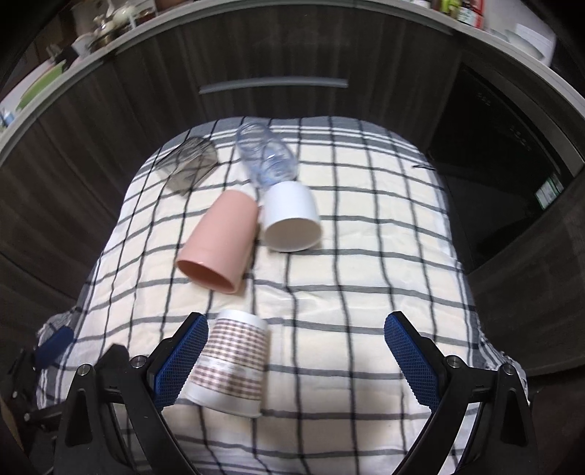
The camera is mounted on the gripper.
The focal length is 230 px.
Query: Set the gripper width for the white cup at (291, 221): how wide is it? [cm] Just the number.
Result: 6.2
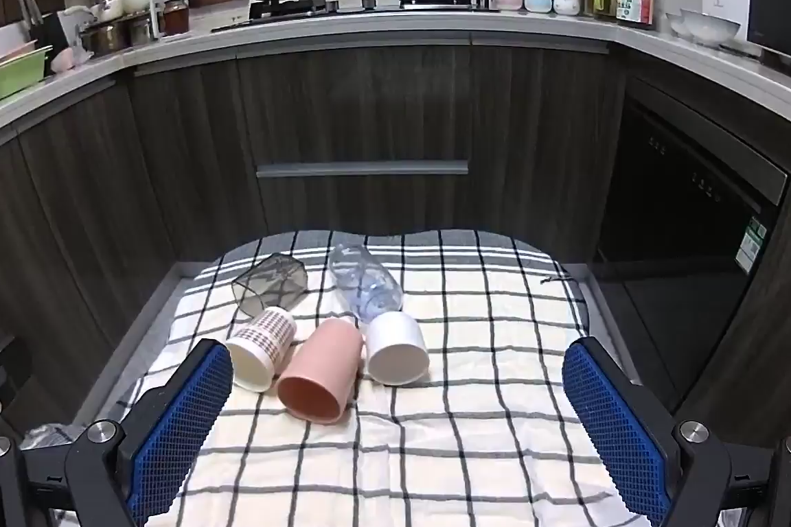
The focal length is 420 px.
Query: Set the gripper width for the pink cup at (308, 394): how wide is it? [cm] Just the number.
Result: 6.9
